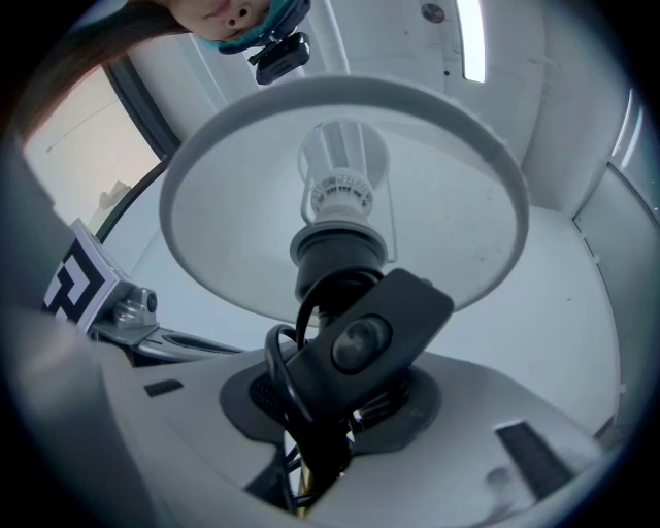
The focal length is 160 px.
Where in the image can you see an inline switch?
(361, 335)

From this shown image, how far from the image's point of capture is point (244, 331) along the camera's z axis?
637 mm

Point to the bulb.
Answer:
(340, 176)

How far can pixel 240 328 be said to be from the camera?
2.057ft
